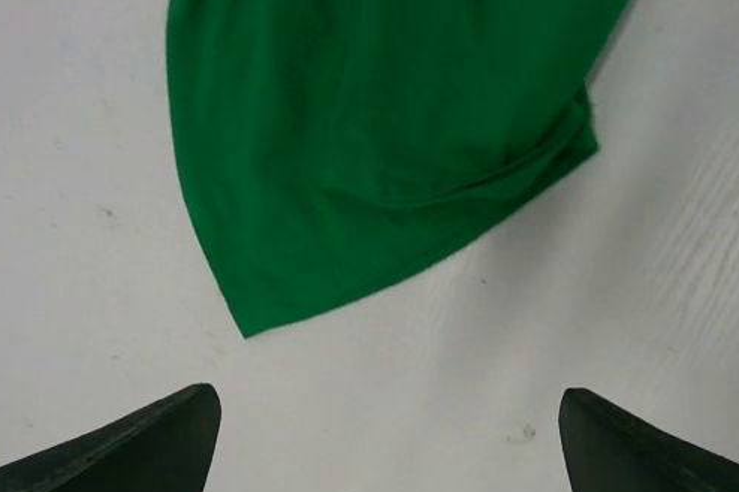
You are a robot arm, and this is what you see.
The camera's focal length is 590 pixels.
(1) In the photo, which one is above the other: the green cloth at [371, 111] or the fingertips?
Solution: The green cloth at [371, 111].
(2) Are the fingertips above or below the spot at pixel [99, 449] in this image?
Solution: Above.
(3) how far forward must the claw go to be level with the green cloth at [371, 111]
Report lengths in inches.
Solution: About 6.6 in.
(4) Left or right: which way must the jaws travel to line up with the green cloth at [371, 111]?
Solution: Left.
